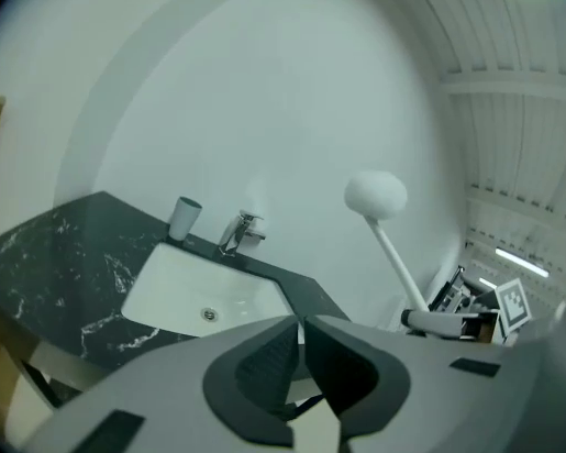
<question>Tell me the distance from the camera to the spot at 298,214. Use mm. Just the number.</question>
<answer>763</answer>
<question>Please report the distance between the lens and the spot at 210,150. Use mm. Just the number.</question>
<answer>547</answer>
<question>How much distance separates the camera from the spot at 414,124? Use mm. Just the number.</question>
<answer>866</answer>
